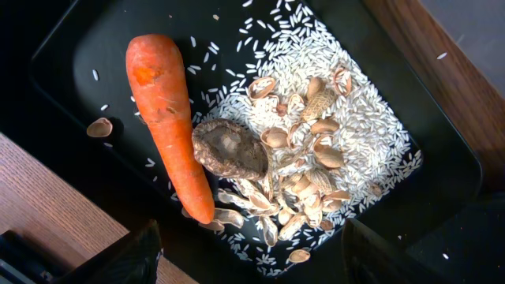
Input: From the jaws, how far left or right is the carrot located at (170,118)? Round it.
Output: Left: 2 in
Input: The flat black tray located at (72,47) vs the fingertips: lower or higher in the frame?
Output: Higher
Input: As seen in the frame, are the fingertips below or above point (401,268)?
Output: Above
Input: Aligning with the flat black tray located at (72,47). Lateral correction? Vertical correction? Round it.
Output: Left: 5 in, then up: 2 in
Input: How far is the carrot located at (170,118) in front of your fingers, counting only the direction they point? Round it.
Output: 3 in
